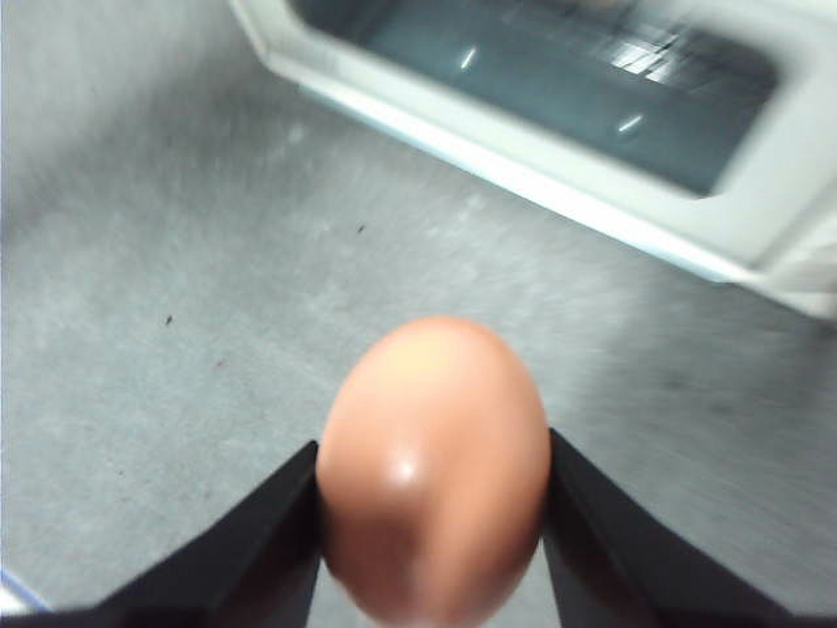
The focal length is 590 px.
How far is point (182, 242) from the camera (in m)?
0.35
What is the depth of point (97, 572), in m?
0.30
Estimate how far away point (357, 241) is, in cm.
34.1
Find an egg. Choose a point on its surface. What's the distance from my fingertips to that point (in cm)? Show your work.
Where the fingertips would meet: pixel (433, 453), depth ≈ 12.3 cm
Egg: pixel (434, 454), depth ≈ 9.2 cm
Ahead = object depth - fingertip depth = 9.2 - 12.3 = -3.1 cm
Right of the fingertips ≈ 0.0 cm
Down from the fingertips ≈ -0.7 cm
Straight-line distance = sqrt(ahead^2 + right^2 + down^2) = sqrt((-3.1)^2 + 0.0^2 + (-0.7)^2) = 3.2 cm
